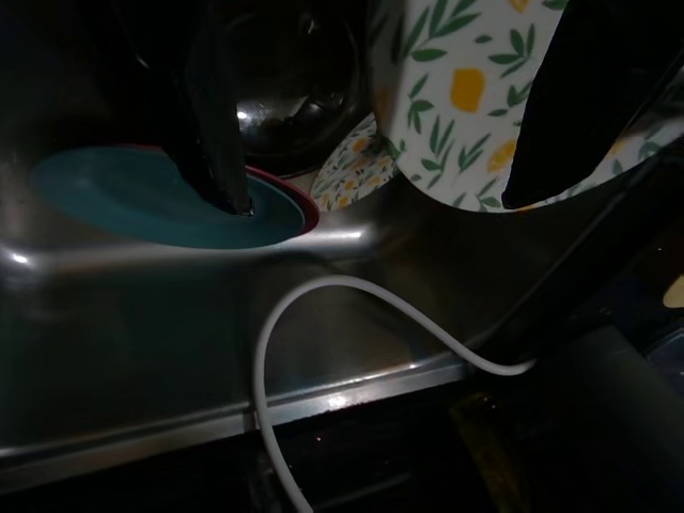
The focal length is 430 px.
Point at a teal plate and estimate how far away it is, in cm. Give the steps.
Pixel: (151, 198)
Opposite edges: (34, 170), (308, 229)
Size in pixels = √((308 - 34)² + (229 - 170)²) = 280 px
Physical size ≈ 18.8 cm
Depth = focal length × physical size / size in pixels = 430 × 18.8 / 280 = 28.9 cm
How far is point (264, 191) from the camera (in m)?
0.32
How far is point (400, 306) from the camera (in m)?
0.37
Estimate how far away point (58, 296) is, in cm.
34.0
